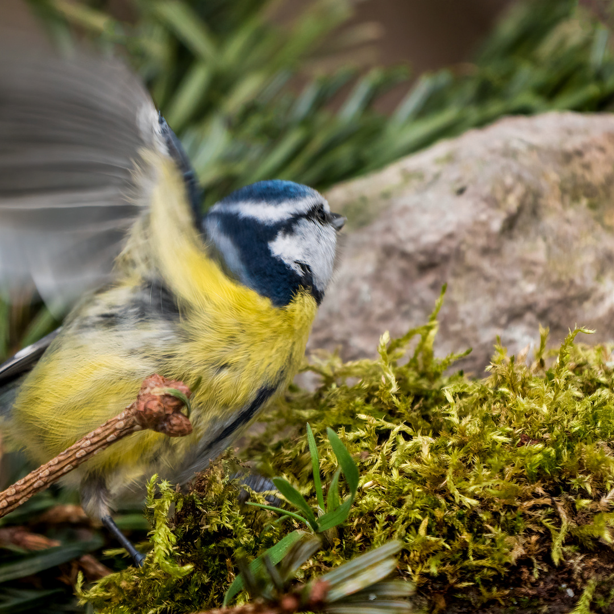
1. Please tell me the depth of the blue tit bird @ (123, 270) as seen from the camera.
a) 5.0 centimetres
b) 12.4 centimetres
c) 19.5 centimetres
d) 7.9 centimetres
c
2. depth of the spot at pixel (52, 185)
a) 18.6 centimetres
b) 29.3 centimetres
a
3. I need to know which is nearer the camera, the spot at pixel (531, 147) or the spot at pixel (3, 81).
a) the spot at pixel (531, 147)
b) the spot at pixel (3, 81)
b
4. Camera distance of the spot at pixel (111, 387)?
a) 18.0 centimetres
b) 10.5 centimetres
a
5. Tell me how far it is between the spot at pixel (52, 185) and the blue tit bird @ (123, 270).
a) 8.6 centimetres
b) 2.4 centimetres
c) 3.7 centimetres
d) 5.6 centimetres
b
